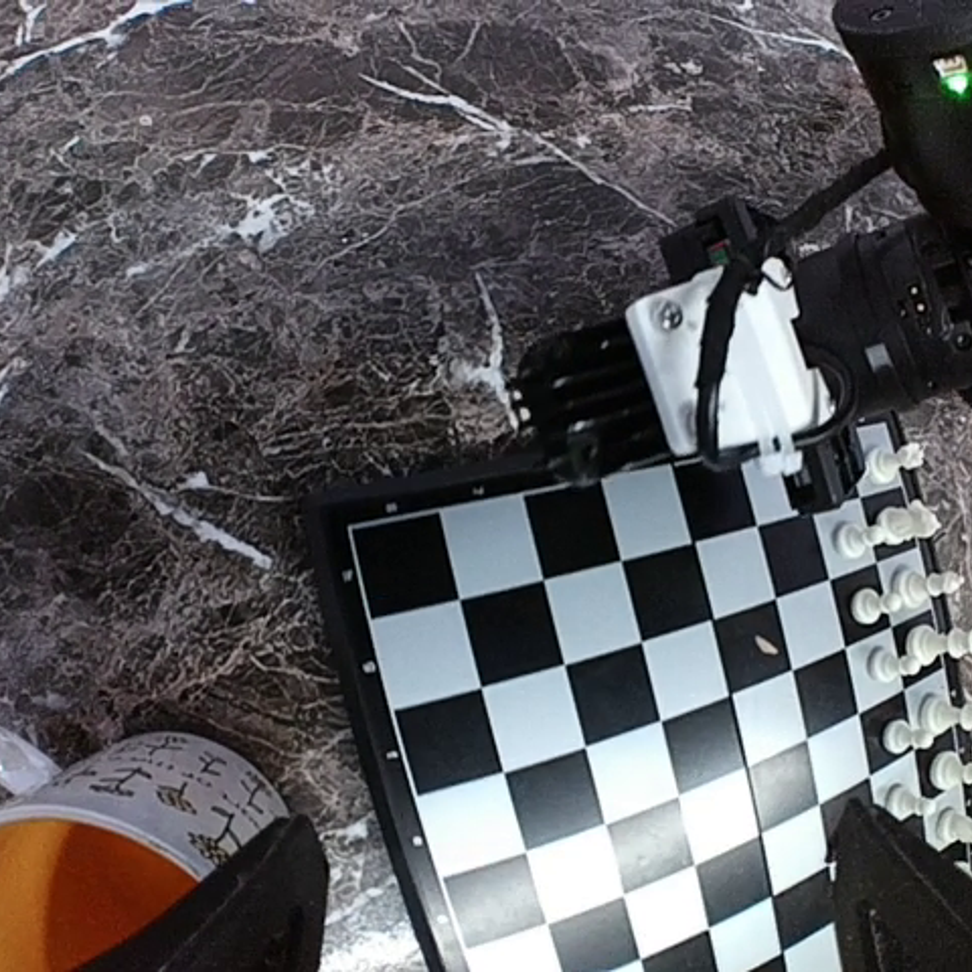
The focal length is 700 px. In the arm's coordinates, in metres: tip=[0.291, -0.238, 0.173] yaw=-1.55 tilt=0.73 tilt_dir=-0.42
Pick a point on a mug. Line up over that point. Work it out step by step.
Mug: pixel (47, 879)
Going straight down, the gripper lands at: (427, 740)
Offset right in the picture ≈ -0.102 m
Offset up in the picture ≈ -0.025 m
Picture right, in the arm's axes = (cos(yaw), sin(yaw)) = (cos(-1.55), sin(-1.55)) = (0.021, -1.000)
Picture up, in the arm's axes = (-sin(yaw), cos(yaw)) = (1.000, 0.021)
Move = offset right × picture right + offset up × picture up = -0.102 × (0.021, -1.000) + (-0.025) × (1.000, 0.021) = (-0.027, 0.101) m
New position = tip + move = (0.291, -0.238) + (-0.027, 0.101) = (0.264, -0.137) m
Length of the move = √((-0.027)² + 0.101²) = 0.105 m
Already lined up (within 0.02 m)? 0.105 ≥ 0.02, so no
